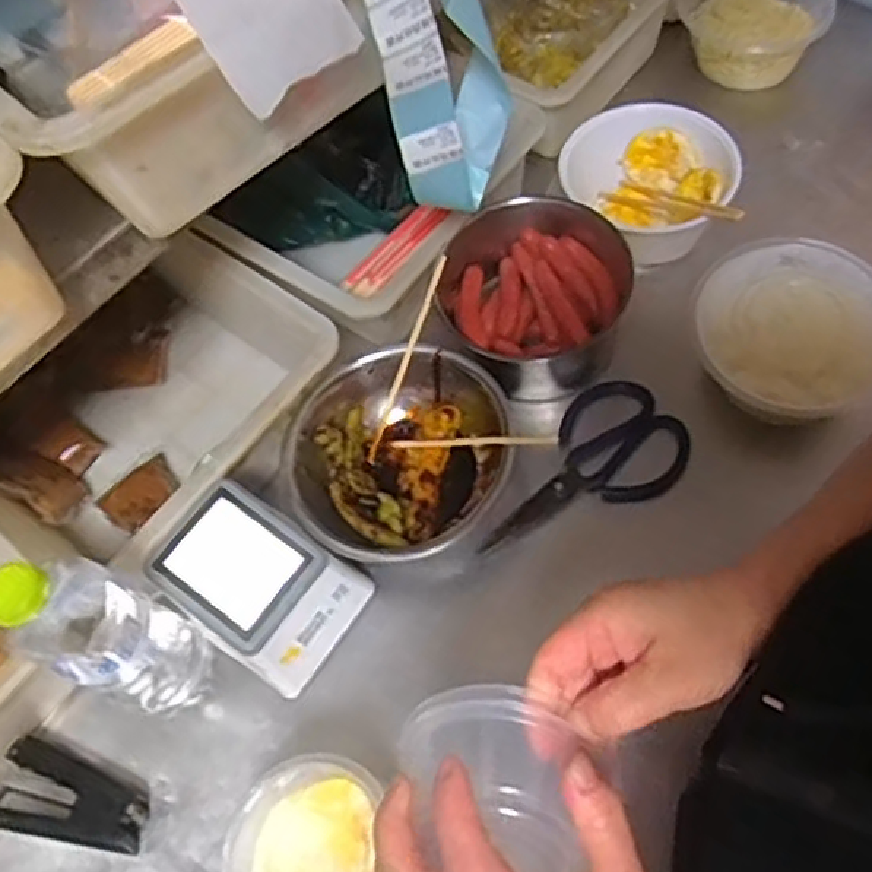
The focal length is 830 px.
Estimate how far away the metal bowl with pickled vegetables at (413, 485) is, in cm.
68.5
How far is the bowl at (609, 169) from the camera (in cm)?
81.0
